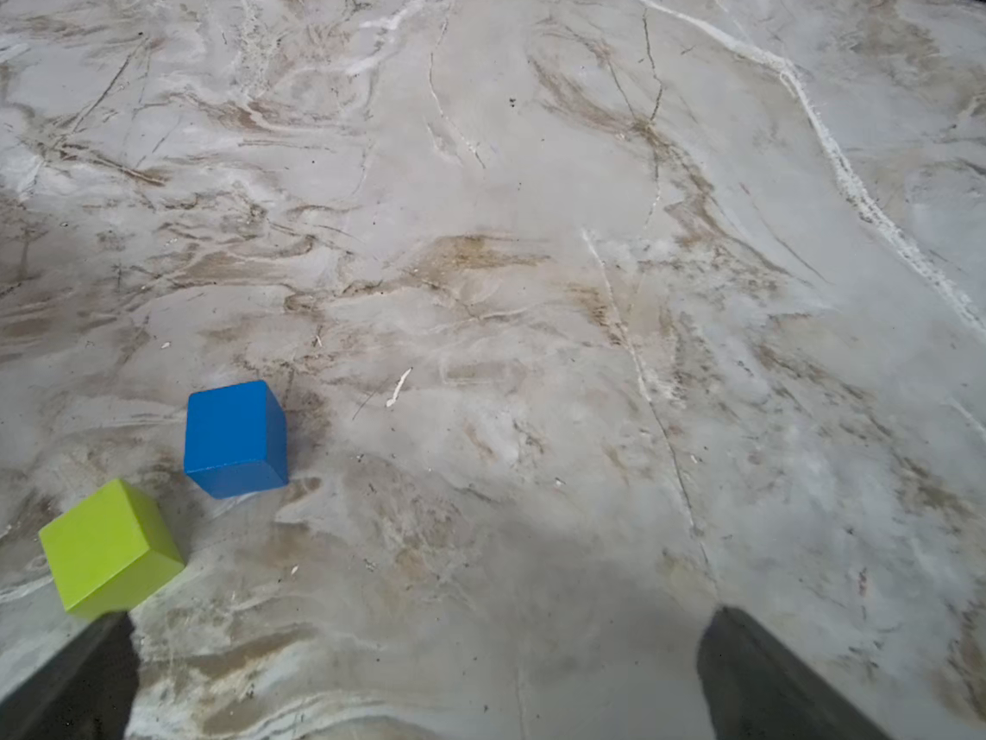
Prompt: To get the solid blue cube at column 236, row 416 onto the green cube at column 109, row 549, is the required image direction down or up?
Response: down

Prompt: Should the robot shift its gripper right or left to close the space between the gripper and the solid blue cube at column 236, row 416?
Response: left

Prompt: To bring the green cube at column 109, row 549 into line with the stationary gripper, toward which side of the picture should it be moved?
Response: right

